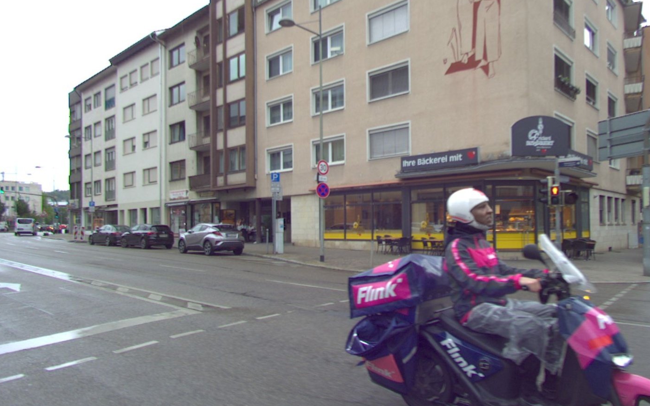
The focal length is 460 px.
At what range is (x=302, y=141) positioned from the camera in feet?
86.1

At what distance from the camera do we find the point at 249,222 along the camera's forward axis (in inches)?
1349

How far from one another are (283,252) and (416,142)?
7.96m

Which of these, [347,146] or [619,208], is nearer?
[347,146]

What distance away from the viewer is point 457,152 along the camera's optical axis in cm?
1848

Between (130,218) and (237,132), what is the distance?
59.6 feet

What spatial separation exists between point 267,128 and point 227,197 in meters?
5.85

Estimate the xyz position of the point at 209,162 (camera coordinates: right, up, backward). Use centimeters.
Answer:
(-777, 265, -3185)

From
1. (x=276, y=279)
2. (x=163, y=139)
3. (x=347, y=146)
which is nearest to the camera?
(x=276, y=279)

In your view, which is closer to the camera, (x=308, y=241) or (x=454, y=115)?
(x=454, y=115)

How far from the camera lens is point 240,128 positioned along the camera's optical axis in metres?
30.1

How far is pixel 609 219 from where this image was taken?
86.4ft

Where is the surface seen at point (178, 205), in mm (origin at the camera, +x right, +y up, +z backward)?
(-11005, -201, -35575)

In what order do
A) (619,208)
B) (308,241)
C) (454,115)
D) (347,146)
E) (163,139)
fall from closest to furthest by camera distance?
(454,115) < (347,146) < (308,241) < (619,208) < (163,139)

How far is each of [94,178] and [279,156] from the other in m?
28.8

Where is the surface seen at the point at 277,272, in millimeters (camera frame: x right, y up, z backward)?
(-1480, -2101, -14376)

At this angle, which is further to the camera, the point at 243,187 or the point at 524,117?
the point at 243,187

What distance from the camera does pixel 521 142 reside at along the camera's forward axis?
16.1 meters

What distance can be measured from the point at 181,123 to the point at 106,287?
92.0ft

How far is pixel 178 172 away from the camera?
120 feet

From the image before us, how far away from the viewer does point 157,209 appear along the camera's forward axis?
1511 inches

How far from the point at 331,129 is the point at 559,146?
11.8 metres

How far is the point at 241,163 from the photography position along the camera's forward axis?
30.6m
